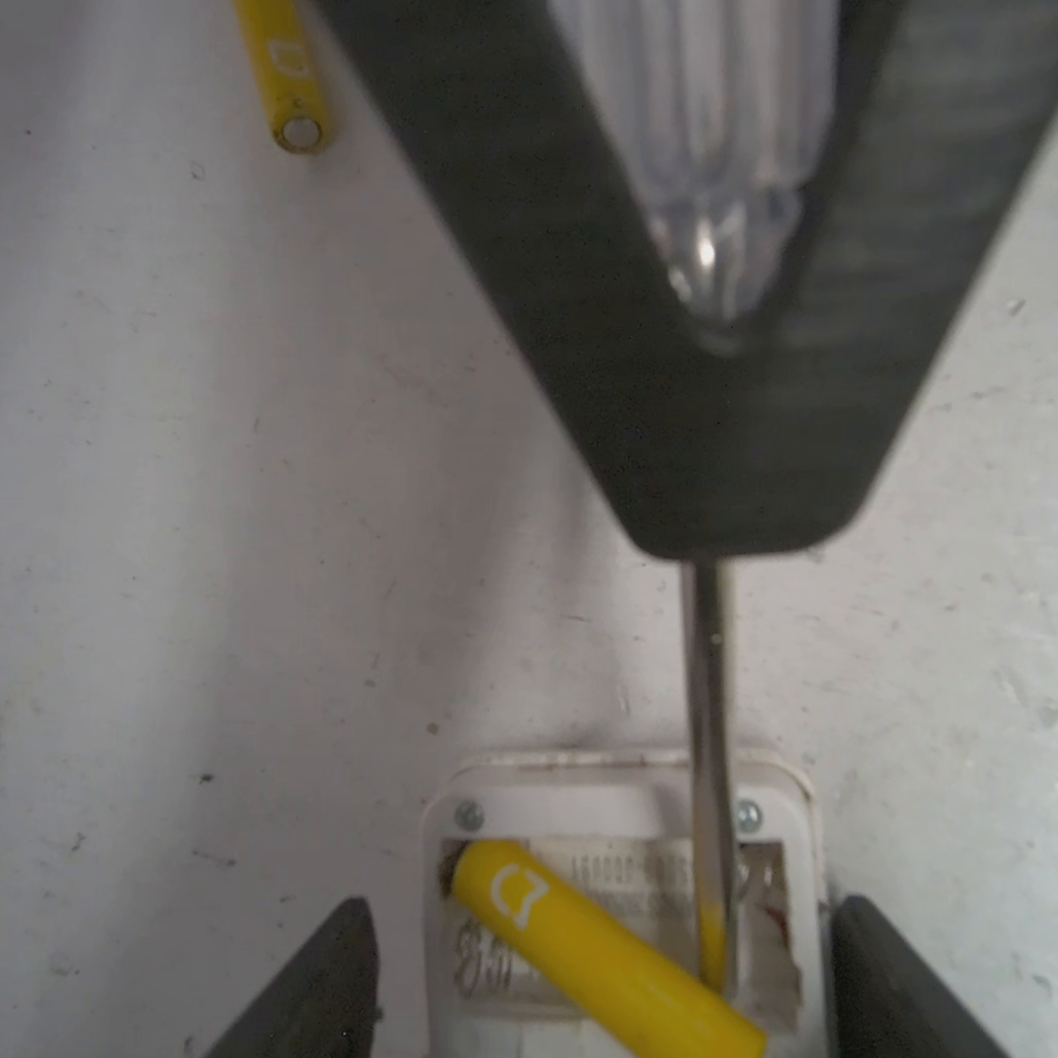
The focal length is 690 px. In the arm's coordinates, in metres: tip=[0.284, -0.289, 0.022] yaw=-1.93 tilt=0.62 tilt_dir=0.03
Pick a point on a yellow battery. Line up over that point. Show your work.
Yellow battery: at (631, 988)
Where the gripper would land: (587, 939)
Offset right in the image ≈ 0.007 m
Offset up in the image ≈ -0.003 m
Image right, in the arm's axes = (cos(yaw), sin(yaw)) = (cos(-1.93), sin(-1.93)) = (-0.352, -0.936)
Image up, in the arm's axes = (-sin(yaw), cos(yaw)) = (0.936, -0.352)
Move = offset right × image right + offset up × image up = 0.007 × (-0.352, -0.936) + (-0.003) × (0.936, -0.352) = (-0.005, -0.005) m
Goal = tip + move = (0.284, -0.289) + (-0.005, -0.005) = (0.279, -0.294) m
Length of the move = √((-0.005)² + (-0.005)²) = 0.007 m
Lined up before the move (within 0.02 m)? 0.007 < 0.02, so yes
